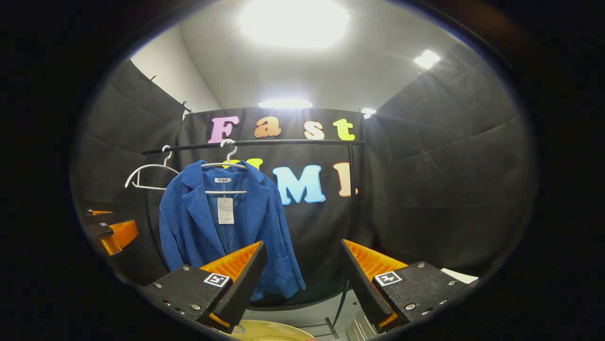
How far would I have to move to get from the point at x=283, y=223 to the point at x=370, y=72 in a straight line in cm?
Answer: The 3D distance between the point at x=283, y=223 and the point at x=370, y=72 comes to 257 centimeters.
Compute the norm of the vector from the point at x=315, y=169 to the point at x=321, y=97. Use cm.
Answer: The straight-line distance between the point at x=315, y=169 and the point at x=321, y=97 is 207 centimeters.
distance camera the point at x=343, y=88
Use cm.
Answer: From the viewpoint of this photo, the point at x=343, y=88 is 216 centimeters away.
depth from camera for the point at x=321, y=97
Use cm.
Answer: The range from the camera to the point at x=321, y=97 is 246 centimeters.
Judging from the image, how far is the point at x=343, y=88 from the point at x=315, y=129 in cm?
Answer: In the real scene, the point at x=343, y=88 and the point at x=315, y=129 are separated by 165 centimeters, point to point.
At what distance from the camera does the point at x=283, y=223 appear in cm?
Answer: The distance from the camera to the point at x=283, y=223 is 53 centimeters.
The point at x=315, y=129 and the point at x=208, y=258: which is further from the camera?
Answer: Of the point at x=315, y=129 and the point at x=208, y=258, the more distant from the viewpoint is the point at x=315, y=129.
